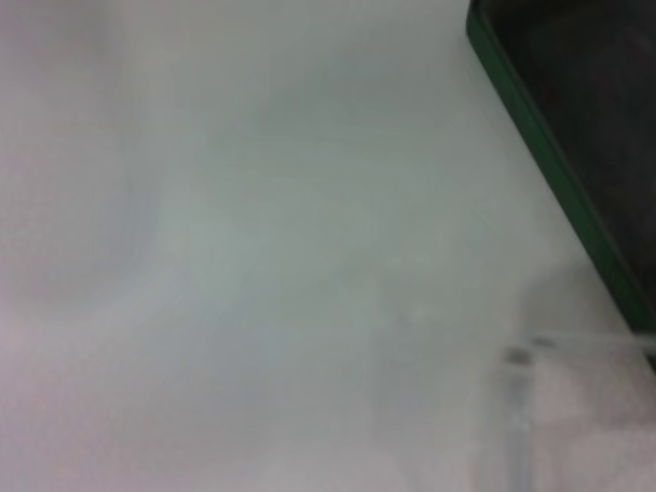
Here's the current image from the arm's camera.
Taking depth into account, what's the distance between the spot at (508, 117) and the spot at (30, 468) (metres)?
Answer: 0.210m
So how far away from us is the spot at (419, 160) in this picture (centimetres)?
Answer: 24.6cm
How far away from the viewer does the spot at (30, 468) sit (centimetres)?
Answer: 21.9cm
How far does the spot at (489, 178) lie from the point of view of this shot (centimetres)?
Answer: 24.3cm
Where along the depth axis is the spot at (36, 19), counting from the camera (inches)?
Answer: 10.6in
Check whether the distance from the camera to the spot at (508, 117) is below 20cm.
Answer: no
